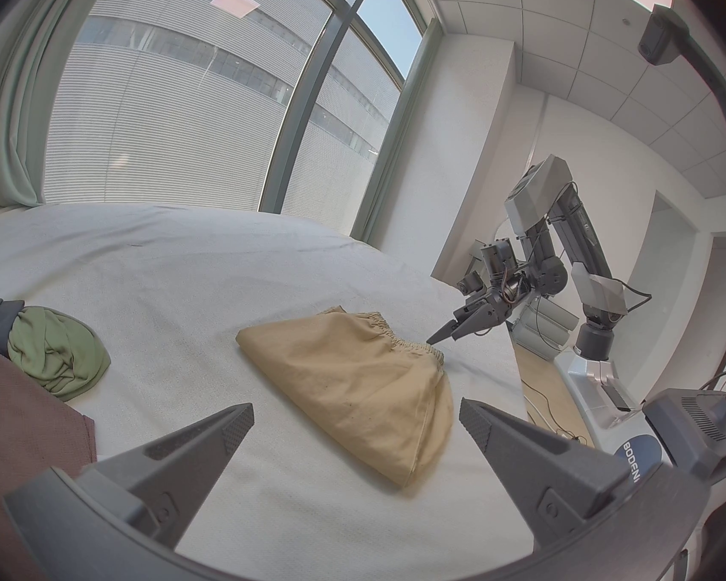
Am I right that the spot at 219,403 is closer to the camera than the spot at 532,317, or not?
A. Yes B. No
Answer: A
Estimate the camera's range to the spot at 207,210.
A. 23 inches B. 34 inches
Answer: B
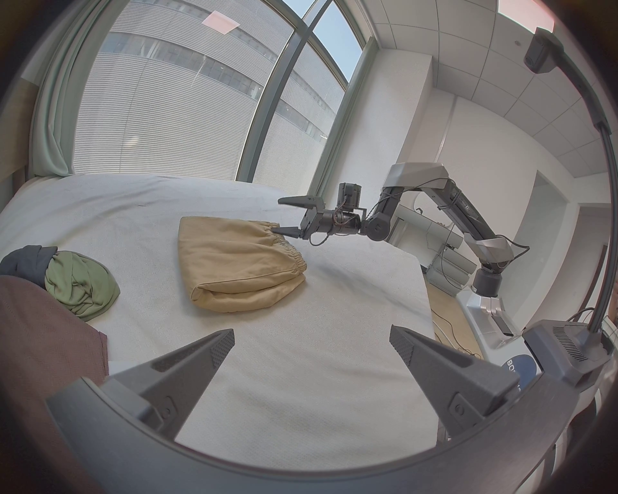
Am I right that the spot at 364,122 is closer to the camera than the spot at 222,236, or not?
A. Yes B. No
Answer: B
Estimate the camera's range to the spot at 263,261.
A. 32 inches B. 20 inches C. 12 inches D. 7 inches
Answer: C
